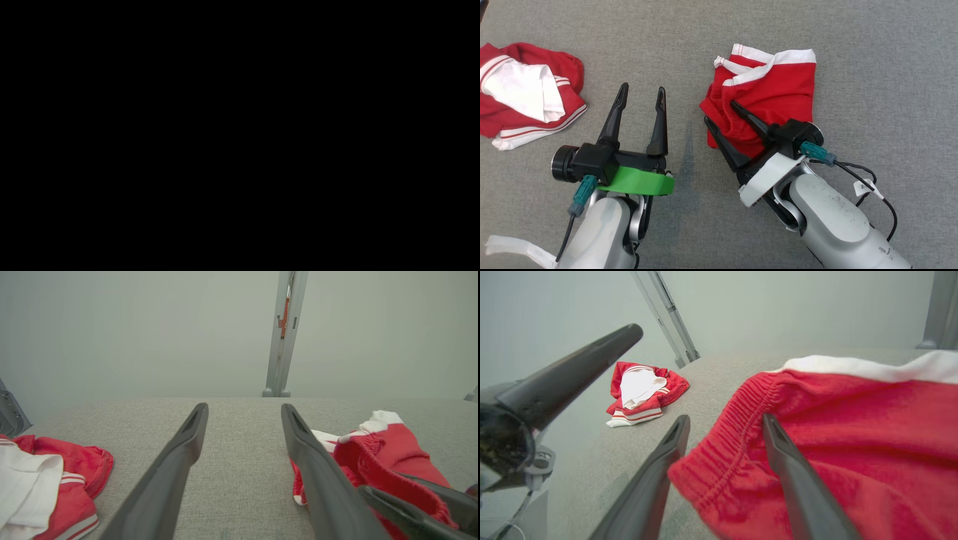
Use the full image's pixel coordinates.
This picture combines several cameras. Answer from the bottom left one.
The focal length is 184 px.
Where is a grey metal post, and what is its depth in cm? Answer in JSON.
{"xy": [282, 346], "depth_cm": 62.7}
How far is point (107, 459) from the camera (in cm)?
21.1
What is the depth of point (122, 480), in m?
0.204
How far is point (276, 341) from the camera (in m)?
0.616
